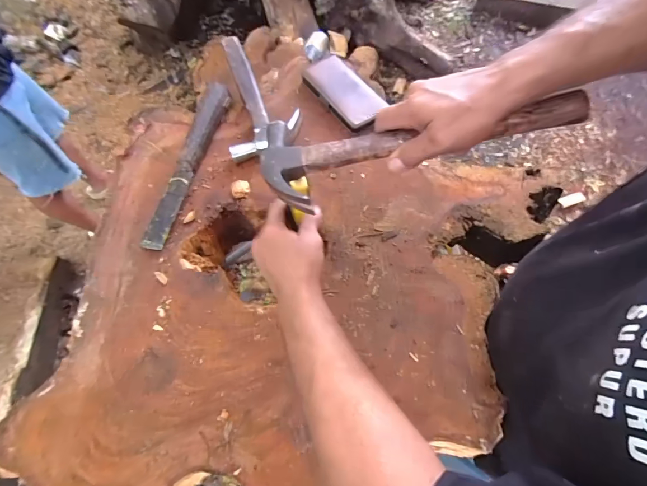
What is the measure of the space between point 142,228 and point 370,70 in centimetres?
47.9

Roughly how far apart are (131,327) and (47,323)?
1180 millimetres

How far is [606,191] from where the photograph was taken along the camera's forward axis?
1566mm

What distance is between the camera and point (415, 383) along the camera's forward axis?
1.400 feet

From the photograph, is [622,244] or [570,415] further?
[622,244]

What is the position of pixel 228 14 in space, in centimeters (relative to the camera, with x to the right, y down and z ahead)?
(-58.2, -139.4, 215.7)

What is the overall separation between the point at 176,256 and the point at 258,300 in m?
0.146

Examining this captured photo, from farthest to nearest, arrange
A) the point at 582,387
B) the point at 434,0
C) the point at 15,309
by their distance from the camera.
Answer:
the point at 434,0 → the point at 15,309 → the point at 582,387

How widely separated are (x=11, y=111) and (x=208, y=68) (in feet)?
2.923

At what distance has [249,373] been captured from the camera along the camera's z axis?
1.443ft

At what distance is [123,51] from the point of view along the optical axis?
2040mm

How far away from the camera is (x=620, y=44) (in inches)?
11.25

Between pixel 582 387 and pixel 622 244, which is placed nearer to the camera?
pixel 582 387

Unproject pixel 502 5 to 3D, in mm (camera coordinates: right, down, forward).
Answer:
(994, -1313, 1960)

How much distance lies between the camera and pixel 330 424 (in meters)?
0.265

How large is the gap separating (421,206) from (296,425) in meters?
0.340

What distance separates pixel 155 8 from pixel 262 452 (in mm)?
2107

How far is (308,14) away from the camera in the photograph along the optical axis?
5.178ft

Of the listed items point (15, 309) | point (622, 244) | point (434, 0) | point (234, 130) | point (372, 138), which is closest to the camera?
point (622, 244)

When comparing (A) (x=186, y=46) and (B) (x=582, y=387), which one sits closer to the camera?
(B) (x=582, y=387)

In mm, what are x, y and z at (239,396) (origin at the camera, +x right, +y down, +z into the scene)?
(-102, 186, 430)

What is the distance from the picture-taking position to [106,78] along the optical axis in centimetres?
195.2

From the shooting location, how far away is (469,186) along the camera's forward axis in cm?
53.7
